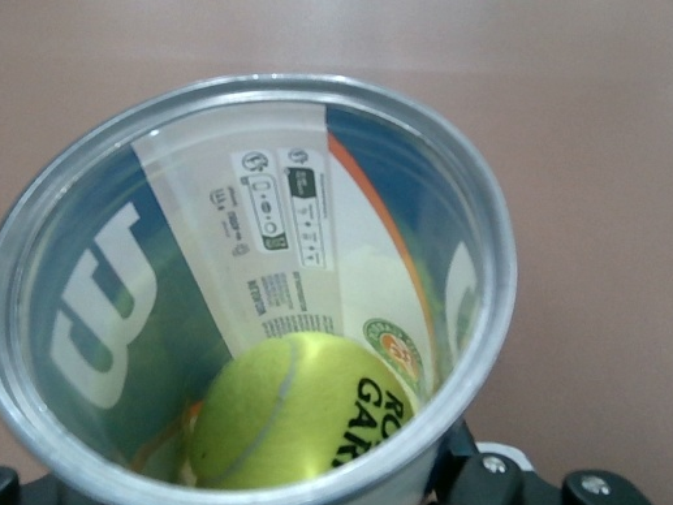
In the actual world, the spot at pixel <546, 413> is how far from the can seen at <242, 307> (centimetres)? Answer: About 18.4 centimeters.
Say the depth of the spot at pixel <160, 284>. I need it in centimetres. Answer: About 14.5 centimeters.
What is the direct line distance between the spot at pixel <556, 212> and the spot at pixel <160, 284> (centimetres)? Answer: About 29.7 centimeters.
What distance separates the can seen at <242, 307> from the camera (centimetres)? Answer: About 17.0 centimeters.
How much farther than the spot at pixel <163, 227> is the spot at pixel <556, 212> from the camera (centimetres)? Answer: About 21.4 centimeters.
Depth to the spot at pixel <60, 270>, please. I need it in centimetres. Answer: About 11.4 centimeters.
How far away from the viewer does the spot at pixel <306, 406> sit (centimetres)? Answer: About 14.6 centimeters.
